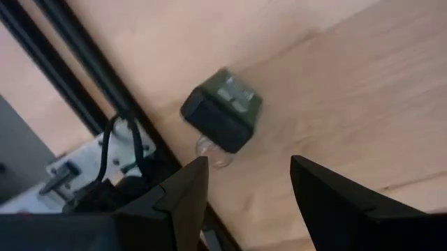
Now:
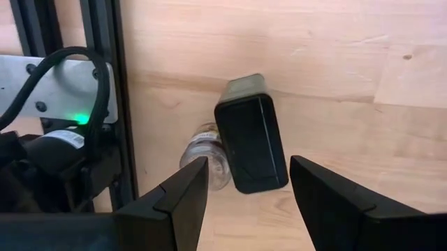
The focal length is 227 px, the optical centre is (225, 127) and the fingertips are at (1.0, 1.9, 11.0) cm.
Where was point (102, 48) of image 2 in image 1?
[124, 110]
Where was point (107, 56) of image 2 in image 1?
[130, 112]
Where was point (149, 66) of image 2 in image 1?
[158, 104]
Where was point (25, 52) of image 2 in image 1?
[94, 135]
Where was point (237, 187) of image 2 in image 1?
[230, 152]
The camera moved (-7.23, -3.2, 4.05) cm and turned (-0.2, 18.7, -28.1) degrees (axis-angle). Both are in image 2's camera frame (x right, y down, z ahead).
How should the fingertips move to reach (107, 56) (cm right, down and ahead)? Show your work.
Match in image 1: (130, 112)
Lens distortion: small
Without the rotation = (130, 112) rotated by (0.2, -18.7, 28.1) degrees = (53, 35)
Shift in x = 53 - 107 = -54 px
Pixels from centre = 53 - 225 = -172 px
Depth = (focal length * move right - pixels from centre * move ahead) / shift = (227 * (-7.23) - (-172) * 4.05) / (-54) = (-1641.21 - (-696.6)) / (-54) = -944.61 / (-54) = 17.5 cm
Right of the camera ≈ -9.2 cm
Down from the camera ≈ -5.6 cm
From the fingertips = (right, down, depth) - fingertips = (-9.2, -5.6, 17.5) - (1.0, 1.9, 11.0) = (-10.2, -7.5, 6.5) cm
Between the fingers? no
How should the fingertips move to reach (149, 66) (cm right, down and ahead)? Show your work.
Match in image 1: (158, 104)
Lens distortion: small
Without the rotation = (158, 104) rotated by (0.2, -18.7, 28.1) degrees = (92, 46)
Shift in x = 92 - 149 = -57 px
Pixels from centre = 92 - 225 = -133 px
Depth = (focal length * move right - pixels from centre * move ahead) / shift = (227 * (-7.23) - (-133) * 4.05) / (-57) = (-1641.21 - (-538.65)) / (-57) = -1102.56 / (-57) = 19.3 cm
Right of the camera = (x - centre x) * depth / focal length = (149 - 225) * 19.3 / 227 = -6.5 cm
Down from the camera = (y - centre y) * depth / focal length = (66 - 127) * 19.3 / 227 = -5.2 cm
From the fingertips = (right, down, depth) - fingertips = (-6.5, -5.2, 19.3) - (1.0, 1.9, 11.0) = (-7.5, -7.1, 8.3) cm
Between the fingers? no
